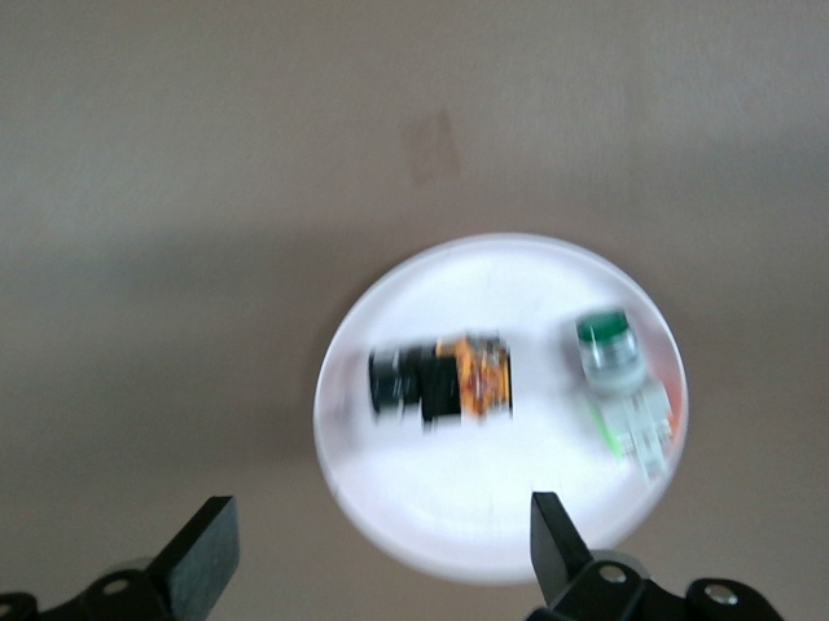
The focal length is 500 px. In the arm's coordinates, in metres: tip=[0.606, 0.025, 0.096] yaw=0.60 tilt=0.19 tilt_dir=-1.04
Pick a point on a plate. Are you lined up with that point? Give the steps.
Plate: at (438, 494)
Where the gripper would land: (398, 405)
Error right in the image ≈ 0.019 m
Error up in the image ≈ -0.064 m
Image right, in the arm's axes = (cos(yaw), sin(yaw)) = (cos(0.60), sin(0.60)) = (0.825, 0.565)
Image up, in the arm's axes = (-sin(yaw), cos(yaw)) = (-0.565, 0.825)
Move = error right · image right + error up · image up = 0.019 · (0.825, 0.565) + (-0.064) · (-0.565, 0.825) = (0.052, -0.042) m
Goal = tip + move = (0.606, 0.025) + (0.052, -0.042) = (0.658, -0.017) m
Distance to move = √(0.052² + (-0.042)²) = 0.067 m
Lined up (within 0.02 m)? 0.067 ≥ 0.02, so no
